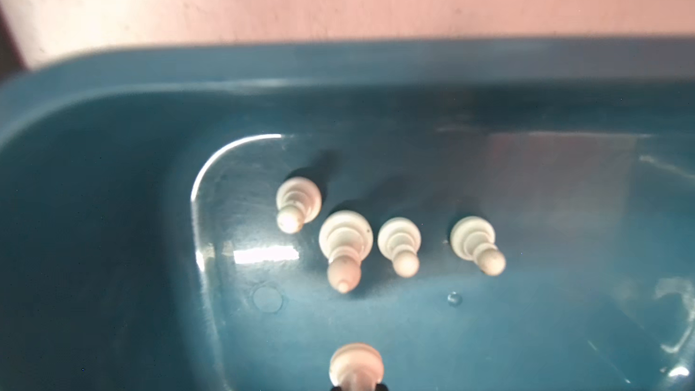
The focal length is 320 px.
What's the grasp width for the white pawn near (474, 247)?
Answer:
The white pawn near (474, 247) is roughly 2.2 centimeters across.
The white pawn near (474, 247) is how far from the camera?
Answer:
The estimated depth of the white pawn near (474, 247) from the camera is 11.3 centimeters.
